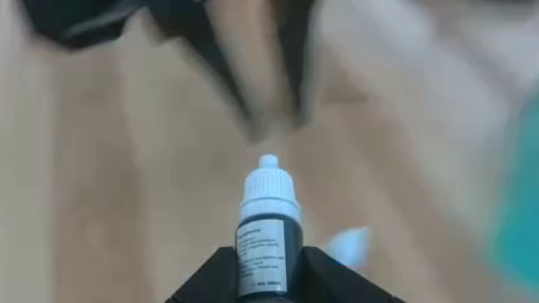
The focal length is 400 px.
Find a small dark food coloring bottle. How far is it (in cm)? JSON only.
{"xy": [268, 246], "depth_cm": 9.8}
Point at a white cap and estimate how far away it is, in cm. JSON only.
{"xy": [270, 197], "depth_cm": 10.7}
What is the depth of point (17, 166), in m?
0.219
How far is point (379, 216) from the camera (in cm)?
21.0
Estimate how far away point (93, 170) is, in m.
0.220
